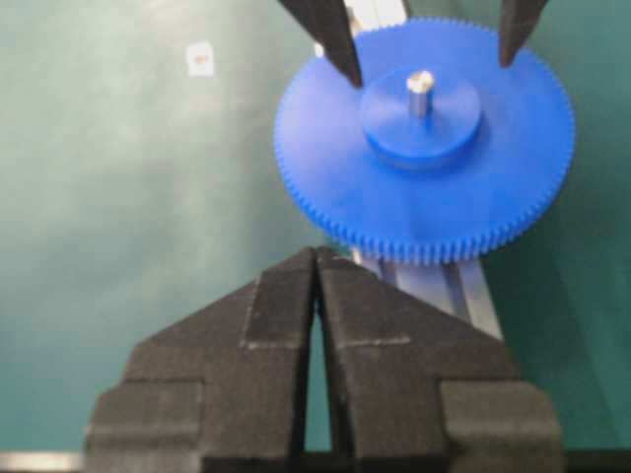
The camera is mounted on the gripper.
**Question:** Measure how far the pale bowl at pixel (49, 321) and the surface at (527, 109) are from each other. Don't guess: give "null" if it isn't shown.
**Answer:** null

**Question:** Find a large gear. Give the pixel, then the depth in cm. Don't guess: give "null" if it isn't shown.
**Answer:** (425, 144), 29.9 centimeters

**Question:** which one is more distant the surface at (296, 101) or the shaft
Don't guess: give "null" if it isn't shown.
**Answer:** Farther: the surface at (296, 101)

